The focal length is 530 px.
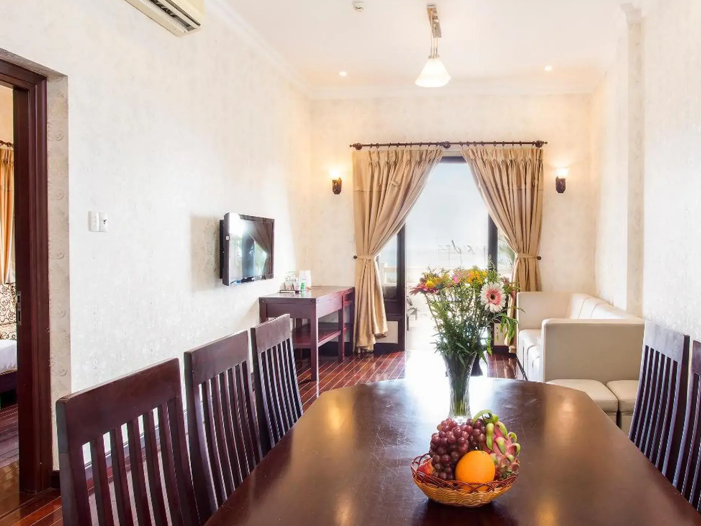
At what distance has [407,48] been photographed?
15.5 feet

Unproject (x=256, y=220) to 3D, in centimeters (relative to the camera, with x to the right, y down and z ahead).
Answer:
(-77, -36, 467)

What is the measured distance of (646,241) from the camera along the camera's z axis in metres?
3.66

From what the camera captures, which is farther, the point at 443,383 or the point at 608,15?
the point at 608,15

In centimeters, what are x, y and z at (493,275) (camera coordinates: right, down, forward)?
(44, 4, 158)

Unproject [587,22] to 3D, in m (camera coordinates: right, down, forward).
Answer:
(1.89, -1.92, 4.00)

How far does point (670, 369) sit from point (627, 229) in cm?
260

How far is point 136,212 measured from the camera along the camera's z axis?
3240 mm

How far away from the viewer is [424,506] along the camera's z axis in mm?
1092

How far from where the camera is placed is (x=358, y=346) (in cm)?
595

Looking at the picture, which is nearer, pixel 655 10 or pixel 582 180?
pixel 655 10

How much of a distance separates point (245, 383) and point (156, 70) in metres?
2.46

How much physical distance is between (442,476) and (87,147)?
2.55 metres

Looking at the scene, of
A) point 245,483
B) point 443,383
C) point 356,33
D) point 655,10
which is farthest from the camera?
point 356,33

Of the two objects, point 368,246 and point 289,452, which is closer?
point 289,452

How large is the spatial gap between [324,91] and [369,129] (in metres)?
0.66

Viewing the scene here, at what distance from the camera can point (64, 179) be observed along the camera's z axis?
2773 millimetres

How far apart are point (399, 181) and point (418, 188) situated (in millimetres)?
231

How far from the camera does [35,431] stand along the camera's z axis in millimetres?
2823

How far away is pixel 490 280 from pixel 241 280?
314 cm

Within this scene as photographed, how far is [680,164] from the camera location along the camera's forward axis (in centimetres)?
293

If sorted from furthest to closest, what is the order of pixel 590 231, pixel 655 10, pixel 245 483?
pixel 590 231
pixel 655 10
pixel 245 483

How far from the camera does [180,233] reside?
3695 millimetres
